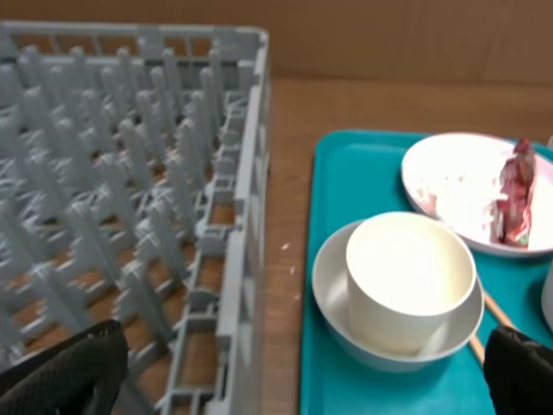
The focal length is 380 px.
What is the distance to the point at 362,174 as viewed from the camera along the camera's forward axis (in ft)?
1.38

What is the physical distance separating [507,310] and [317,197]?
0.644 ft

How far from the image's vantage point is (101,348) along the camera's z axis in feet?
0.29

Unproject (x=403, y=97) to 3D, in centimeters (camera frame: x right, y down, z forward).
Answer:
(19.6, -17.0, 56.2)

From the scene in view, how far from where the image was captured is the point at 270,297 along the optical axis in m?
0.31

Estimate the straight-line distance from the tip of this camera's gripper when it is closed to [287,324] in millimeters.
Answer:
204

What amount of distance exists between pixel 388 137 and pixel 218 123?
21.0cm

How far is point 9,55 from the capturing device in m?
0.49

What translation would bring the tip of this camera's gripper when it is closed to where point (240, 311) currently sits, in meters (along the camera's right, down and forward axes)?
(-0.025, 0.020, 0.101)

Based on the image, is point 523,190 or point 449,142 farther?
point 449,142

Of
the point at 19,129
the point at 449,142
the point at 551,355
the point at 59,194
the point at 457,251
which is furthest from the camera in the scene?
the point at 19,129

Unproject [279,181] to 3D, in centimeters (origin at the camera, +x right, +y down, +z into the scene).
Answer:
(0.4, -2.9, 41.6)

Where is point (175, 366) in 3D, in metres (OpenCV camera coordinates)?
(-0.066, 0.104, 0.251)

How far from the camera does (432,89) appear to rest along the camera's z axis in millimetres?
582

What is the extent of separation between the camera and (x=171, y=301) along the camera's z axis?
0.30 metres

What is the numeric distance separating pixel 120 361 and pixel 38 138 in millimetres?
415

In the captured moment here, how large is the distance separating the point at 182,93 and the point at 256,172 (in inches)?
10.38

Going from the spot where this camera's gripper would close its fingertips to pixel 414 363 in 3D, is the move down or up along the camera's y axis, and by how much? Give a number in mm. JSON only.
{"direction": "down", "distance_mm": 60}

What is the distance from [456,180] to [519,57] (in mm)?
318

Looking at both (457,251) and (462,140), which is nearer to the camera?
(457,251)

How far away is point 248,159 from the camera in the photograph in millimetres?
275

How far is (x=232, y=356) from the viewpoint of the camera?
170 mm

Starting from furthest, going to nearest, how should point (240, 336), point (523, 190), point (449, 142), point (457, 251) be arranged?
point (449, 142)
point (523, 190)
point (457, 251)
point (240, 336)

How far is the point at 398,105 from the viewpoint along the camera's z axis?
544mm

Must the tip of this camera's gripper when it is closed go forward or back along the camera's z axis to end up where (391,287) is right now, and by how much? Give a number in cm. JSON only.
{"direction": "forward", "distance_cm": 11.4}

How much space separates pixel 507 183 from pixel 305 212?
20.9cm

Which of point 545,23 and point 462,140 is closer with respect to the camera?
point 462,140
